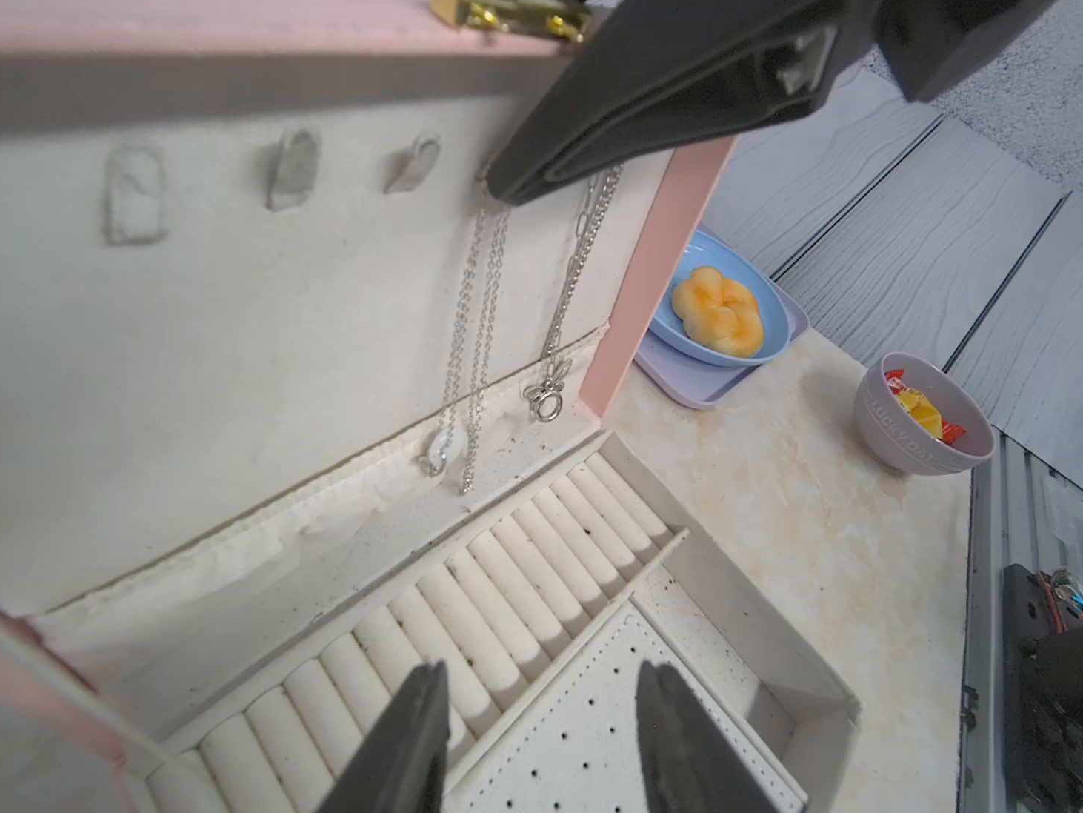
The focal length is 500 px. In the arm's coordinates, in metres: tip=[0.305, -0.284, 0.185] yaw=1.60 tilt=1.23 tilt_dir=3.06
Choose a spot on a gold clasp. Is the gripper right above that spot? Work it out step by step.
Gold clasp: at (508, 9)
Going straight down, the gripper lands at: (407, 790)
Gap right in the image ≈ -0.028 m (measured in the arm's xy plane; from this camera angle, the point appears right of the landing spot)
Gap up in the image ≈ 0.098 m
Image right, in the arm's axes = (cos(yaw), sin(yaw)) = (cos(1.60), sin(1.60)) = (-0.029, 1.000)
Image up, in the arm's axes = (-sin(yaw), cos(yaw)) = (-1.000, -0.029)
Move = gap right · image right + gap up · image up = -0.028 · (-0.029, 1.000) + 0.098 · (-1.000, -0.029) = (-0.097, -0.031) m
New position = tip + move = (0.305, -0.284) + (-0.097, -0.031) = (0.208, -0.315) m
Length of the move = √((-0.097)² + (-0.031)²) = 0.102 m
Lined up (within 0.02 m)? 0.102 ≥ 0.02, so no
